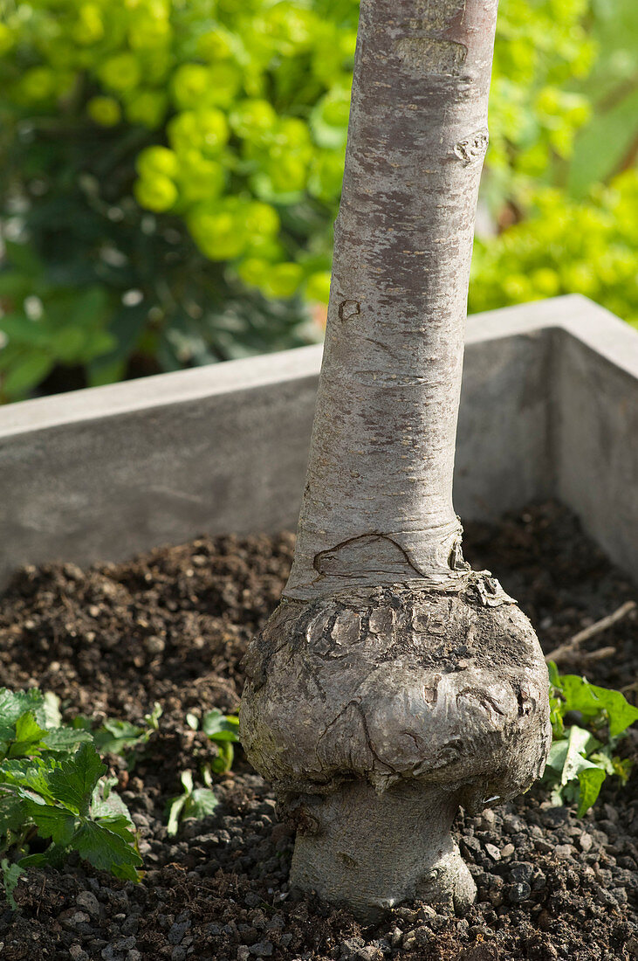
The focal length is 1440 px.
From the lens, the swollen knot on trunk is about 0.747 m away.
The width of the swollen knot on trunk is 0.193 m.
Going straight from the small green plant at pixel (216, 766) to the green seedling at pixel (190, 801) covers 0.039 m.
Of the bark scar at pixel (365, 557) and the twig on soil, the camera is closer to the bark scar.
